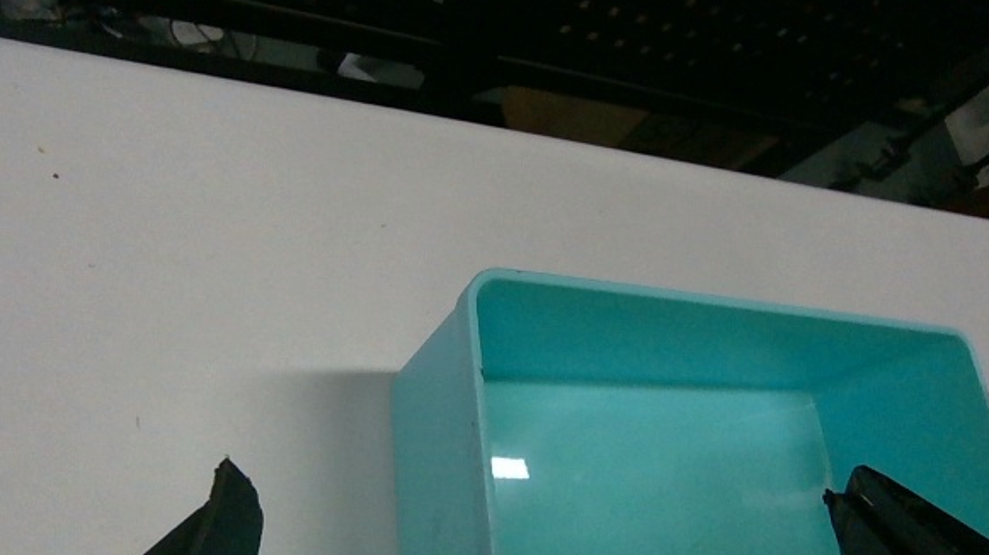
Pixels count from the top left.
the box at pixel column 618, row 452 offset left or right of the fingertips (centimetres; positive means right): 5.8
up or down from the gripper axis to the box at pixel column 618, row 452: down
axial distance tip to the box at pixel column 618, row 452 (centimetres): 20.8
